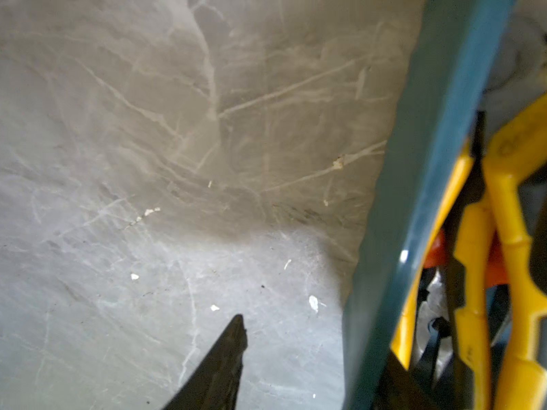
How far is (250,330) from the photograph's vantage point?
0.478 feet

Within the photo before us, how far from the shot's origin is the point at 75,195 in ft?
0.433

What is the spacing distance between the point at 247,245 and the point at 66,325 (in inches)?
5.37

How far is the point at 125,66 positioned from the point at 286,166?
0.268ft

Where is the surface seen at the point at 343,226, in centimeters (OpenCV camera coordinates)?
(3.6, 1.0, 11.6)

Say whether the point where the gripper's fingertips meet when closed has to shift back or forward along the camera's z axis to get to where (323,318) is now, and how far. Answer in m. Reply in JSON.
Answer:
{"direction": "forward", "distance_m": 0.039}

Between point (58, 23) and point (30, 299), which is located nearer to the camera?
point (58, 23)

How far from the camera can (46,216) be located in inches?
5.47

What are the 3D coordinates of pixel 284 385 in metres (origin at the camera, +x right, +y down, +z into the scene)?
(0.009, 0.114, 0.158)

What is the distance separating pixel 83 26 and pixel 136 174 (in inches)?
2.39

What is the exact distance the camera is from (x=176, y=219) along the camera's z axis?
5.04 inches

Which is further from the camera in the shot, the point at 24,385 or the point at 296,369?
the point at 24,385

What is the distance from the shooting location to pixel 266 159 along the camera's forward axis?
110 millimetres

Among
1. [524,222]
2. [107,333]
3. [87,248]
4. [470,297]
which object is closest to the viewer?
[524,222]

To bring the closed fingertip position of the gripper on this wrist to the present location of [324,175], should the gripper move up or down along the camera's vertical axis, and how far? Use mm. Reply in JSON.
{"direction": "up", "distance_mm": 61}

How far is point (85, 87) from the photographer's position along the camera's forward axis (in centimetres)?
11.2

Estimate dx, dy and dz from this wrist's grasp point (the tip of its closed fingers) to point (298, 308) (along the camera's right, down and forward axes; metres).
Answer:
(0.006, 0.009, 0.039)

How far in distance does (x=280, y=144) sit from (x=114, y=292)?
0.132 meters

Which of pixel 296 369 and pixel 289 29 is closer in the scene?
pixel 289 29

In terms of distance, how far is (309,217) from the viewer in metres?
0.117

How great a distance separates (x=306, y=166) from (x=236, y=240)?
0.053m

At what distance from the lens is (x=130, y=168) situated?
0.122m

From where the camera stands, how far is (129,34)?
0.334 feet

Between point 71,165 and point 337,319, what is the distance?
0.534 ft

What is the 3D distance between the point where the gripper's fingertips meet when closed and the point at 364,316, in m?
0.034

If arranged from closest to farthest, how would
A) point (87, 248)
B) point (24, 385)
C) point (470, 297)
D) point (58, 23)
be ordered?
point (470, 297) → point (58, 23) → point (87, 248) → point (24, 385)

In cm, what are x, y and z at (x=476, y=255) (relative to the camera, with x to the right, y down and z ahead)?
(7.7, 1.8, 8.0)
